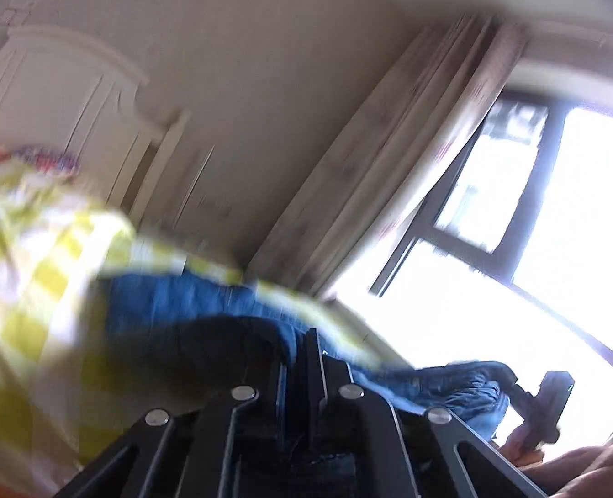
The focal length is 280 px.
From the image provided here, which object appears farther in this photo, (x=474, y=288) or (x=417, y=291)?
(x=417, y=291)

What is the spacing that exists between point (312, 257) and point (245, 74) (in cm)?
100.6

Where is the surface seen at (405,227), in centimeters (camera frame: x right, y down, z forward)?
(55.3, -12.6, 151.9)

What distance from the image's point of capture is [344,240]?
1136 mm

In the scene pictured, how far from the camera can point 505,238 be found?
42.27 inches

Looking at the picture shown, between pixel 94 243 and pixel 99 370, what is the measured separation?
0.32m

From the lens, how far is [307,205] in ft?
4.55

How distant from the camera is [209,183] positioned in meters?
1.39

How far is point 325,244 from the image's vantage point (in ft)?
4.04

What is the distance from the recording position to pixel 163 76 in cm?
104.6

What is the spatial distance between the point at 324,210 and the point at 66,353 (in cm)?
125.3

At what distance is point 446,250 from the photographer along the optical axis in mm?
1309

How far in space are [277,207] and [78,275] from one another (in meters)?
1.34

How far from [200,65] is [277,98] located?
1.488ft

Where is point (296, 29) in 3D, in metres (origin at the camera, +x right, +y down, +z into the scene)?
(-0.046, -1.236, 1.229)

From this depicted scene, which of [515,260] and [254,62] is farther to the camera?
[254,62]

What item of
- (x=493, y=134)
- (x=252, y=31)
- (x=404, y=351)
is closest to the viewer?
(x=404, y=351)

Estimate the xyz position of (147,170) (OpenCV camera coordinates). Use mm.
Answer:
(-758, -392, 1174)

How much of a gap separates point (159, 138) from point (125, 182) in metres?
0.27

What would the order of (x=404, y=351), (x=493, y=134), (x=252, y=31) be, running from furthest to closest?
(x=493, y=134) > (x=252, y=31) > (x=404, y=351)

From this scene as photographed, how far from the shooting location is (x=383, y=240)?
1.04m

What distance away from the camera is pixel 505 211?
113.0 centimetres

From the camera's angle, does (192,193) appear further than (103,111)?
Yes
